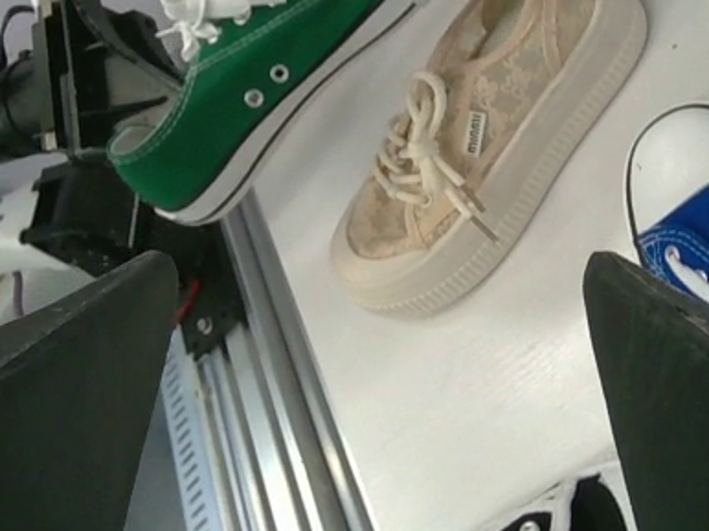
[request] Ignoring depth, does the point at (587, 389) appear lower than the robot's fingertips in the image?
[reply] Yes.
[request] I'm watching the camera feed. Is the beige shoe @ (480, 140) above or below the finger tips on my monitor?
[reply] Above.
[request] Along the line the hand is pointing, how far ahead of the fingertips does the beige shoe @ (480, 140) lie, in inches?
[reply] 7.3 inches.
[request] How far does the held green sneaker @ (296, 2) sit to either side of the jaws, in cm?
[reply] 4.2 centimeters left.
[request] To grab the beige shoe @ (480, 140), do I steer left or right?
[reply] Right.
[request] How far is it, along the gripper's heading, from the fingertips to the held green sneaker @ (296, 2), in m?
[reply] 0.194 meters.
